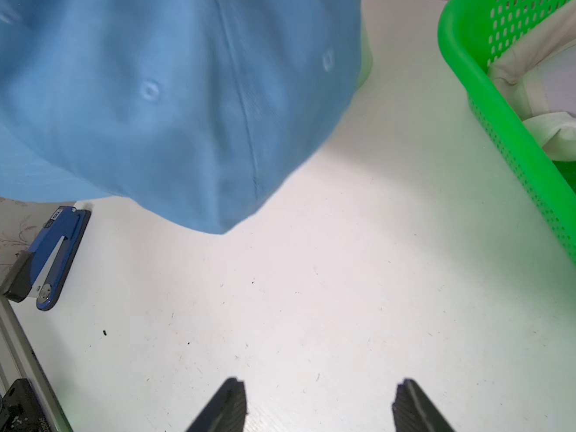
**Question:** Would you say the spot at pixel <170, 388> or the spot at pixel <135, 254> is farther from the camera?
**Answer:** The spot at pixel <135, 254>.

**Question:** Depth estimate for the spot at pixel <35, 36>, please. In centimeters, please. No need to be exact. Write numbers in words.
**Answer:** Eleven centimetres.

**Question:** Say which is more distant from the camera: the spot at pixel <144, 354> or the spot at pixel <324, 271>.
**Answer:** The spot at pixel <144, 354>.

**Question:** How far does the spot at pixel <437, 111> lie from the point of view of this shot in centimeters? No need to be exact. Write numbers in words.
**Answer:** Thirty-three centimetres.

